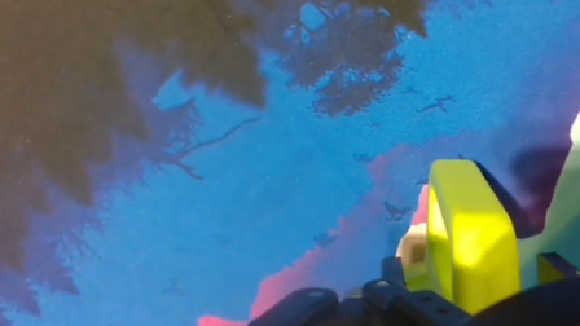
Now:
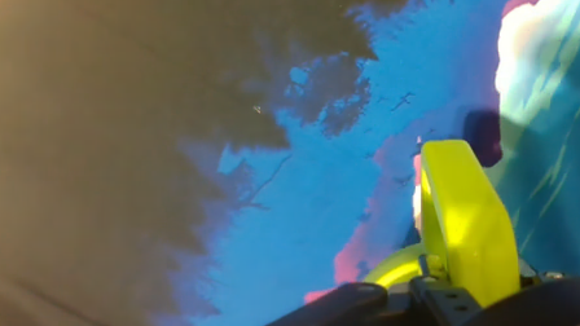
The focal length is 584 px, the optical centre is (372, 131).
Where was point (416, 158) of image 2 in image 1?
[424, 188]
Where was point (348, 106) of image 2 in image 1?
[362, 83]
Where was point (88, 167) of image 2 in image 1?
out of view
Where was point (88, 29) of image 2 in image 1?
out of view
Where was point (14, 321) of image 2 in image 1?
out of view
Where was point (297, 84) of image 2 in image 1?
[305, 27]
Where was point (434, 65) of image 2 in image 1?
[497, 72]
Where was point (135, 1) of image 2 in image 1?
out of view
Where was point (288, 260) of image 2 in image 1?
[197, 259]
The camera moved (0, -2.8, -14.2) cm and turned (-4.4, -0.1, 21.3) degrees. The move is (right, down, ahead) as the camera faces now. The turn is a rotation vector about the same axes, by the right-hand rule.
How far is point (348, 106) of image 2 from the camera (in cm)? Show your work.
In image 1: (362, 83)
Lens distortion: small
Without the rotation = (362, 83) rotated by (4.4, 0.1, -21.3) degrees = (338, 45)
Shift in y = 45 − 106 = -61 px
Pixels from centre = 45 − 131 = -86 px
Depth = (focal length × move down − pixels from centre × move ahead) / shift = (584 × (-2.8) − (-86) × (-14.2)) / (-61) = (-1635.2 − 1221.2) / (-61) = -2856.4 / (-61) = 46.8 cm
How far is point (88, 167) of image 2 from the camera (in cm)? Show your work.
In image 1: out of view, so can't triangulate
Depth by eye ≈ 46.4 cm
